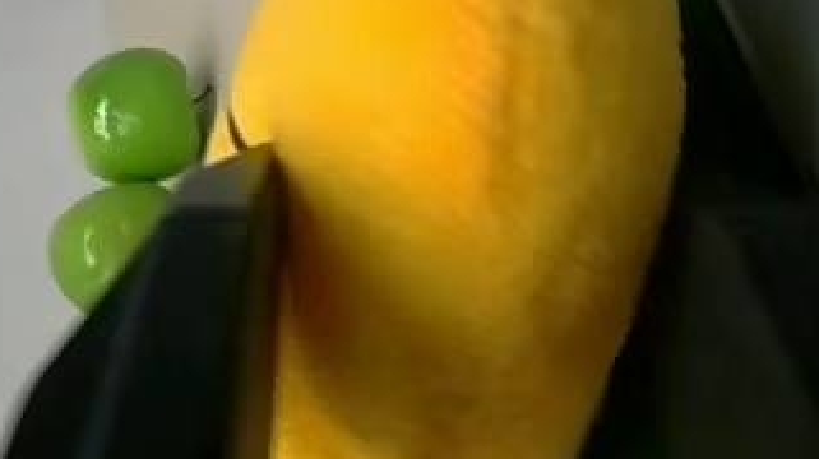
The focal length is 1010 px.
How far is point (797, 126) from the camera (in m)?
0.09
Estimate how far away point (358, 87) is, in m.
0.09
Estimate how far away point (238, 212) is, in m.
0.08
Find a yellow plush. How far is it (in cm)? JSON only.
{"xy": [457, 75], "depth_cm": 8.2}
